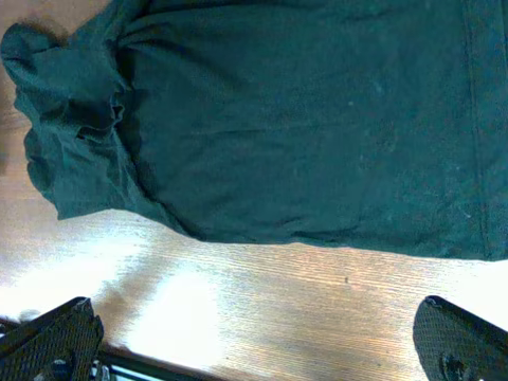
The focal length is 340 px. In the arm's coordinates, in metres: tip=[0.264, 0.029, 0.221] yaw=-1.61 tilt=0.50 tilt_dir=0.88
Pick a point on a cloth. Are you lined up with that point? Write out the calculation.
Cloth: pixel (311, 122)
Going straight down, the gripper lands at: (360, 197)
Error right in the image ≈ -0.046 m
Error up in the image ≈ 0.066 m
Image right, in the arm's axes = (cos(yaw), sin(yaw)) = (cos(-1.61), sin(-1.61)) = (-0.039, -0.999)
Image up, in the arm's axes = (-sin(yaw), cos(yaw)) = (0.999, -0.039)
Move = error right × image right + error up × image up = -0.046 × (-0.039, -0.999) + 0.066 × (0.999, -0.039) = (0.068, 0.043) m
Target = tip + move = (0.264, 0.029) + (0.068, 0.043) = (0.332, 0.072) m
Length of the move = √(0.068² + 0.043²) = 0.080 m
Lined up (within 0.02 m)? 0.080 ≥ 0.02, so no
